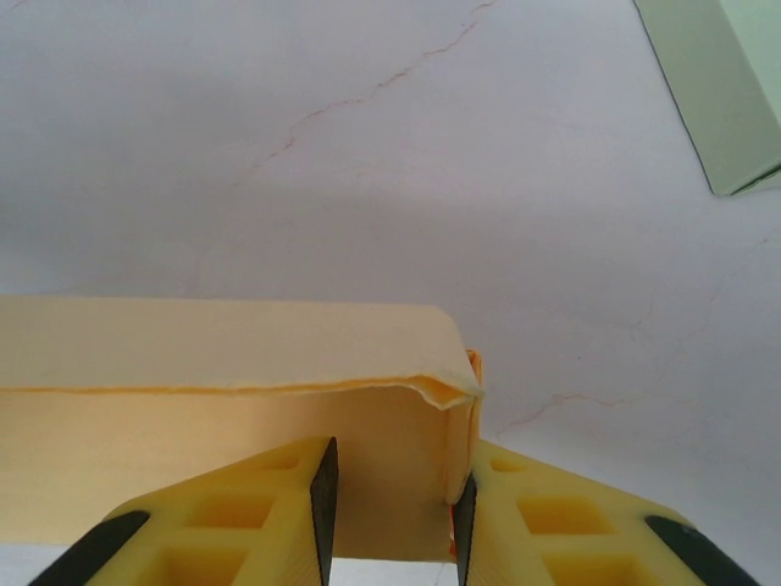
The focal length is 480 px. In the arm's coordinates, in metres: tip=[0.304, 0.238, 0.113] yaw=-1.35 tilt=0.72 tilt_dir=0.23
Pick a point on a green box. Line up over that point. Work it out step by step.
Green box: at (716, 48)
Where the gripper would land: (395, 464)
Offset right in the picture ≈ 0.131 m
Offset up in the picture ≈ 0.155 m
Picture right, in the arm's axes = (cos(yaw), sin(yaw)) = (cos(-1.35), sin(-1.35)) = (0.219, -0.976)
Picture up, in the arm's axes = (-sin(yaw), cos(yaw)) = (0.976, 0.219)
Move = offset right · picture right + offset up · picture up = 0.131 · (0.219, -0.976) + 0.155 · (0.976, 0.219) = (0.180, -0.094) m
Target = tip + move = (0.304, 0.238) + (0.180, -0.094) = (0.484, 0.144) m
Distance to move = √(0.180² + (-0.094)²) = 0.203 m
Lined up before the move (within 0.02 m)? 0.203 ≥ 0.02, so no
